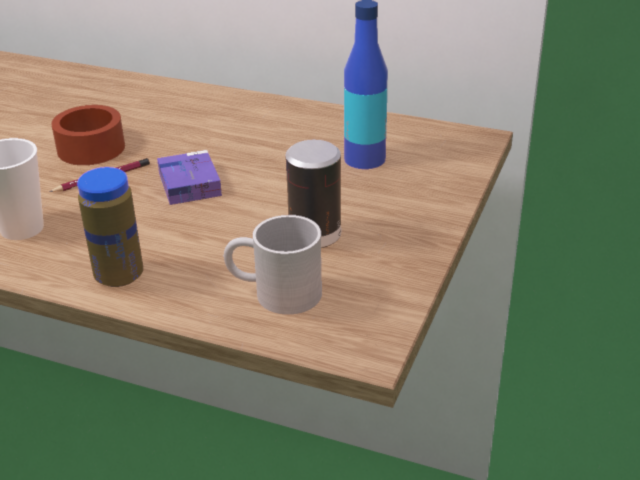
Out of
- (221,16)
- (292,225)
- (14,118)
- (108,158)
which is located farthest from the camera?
(221,16)

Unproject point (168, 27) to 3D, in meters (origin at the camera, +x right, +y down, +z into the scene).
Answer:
(-0.272, -0.381, 1.647)

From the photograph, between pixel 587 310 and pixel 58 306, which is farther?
pixel 587 310

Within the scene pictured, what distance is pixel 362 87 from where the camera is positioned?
1230 mm

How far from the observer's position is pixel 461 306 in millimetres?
1742

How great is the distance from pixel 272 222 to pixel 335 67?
1.941 feet

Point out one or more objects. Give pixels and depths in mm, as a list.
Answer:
- jar (110,226): 1030 mm
- mug (283,271): 1002 mm

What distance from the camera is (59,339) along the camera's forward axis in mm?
2263

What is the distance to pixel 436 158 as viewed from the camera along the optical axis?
132.3cm

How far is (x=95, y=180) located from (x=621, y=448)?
1477 mm

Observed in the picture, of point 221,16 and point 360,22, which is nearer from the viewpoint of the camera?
point 360,22

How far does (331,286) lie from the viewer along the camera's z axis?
3.537 ft

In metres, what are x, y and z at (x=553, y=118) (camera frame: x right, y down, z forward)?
(0.855, -0.445, 3.365)

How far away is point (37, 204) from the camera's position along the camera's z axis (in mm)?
1161

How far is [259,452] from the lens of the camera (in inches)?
81.02

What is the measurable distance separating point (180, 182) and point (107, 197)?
22.5cm

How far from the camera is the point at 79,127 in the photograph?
1380 millimetres

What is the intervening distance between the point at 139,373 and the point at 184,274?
118.2cm
